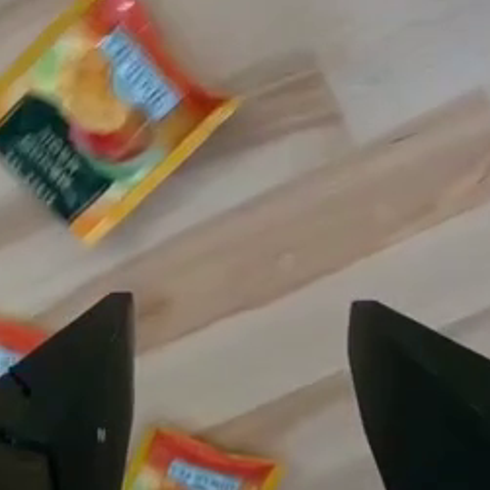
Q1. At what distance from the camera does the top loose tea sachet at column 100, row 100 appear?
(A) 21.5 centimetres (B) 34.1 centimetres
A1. (A)

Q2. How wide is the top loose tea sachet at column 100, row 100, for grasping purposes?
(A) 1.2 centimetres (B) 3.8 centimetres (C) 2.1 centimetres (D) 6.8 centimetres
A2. (D)

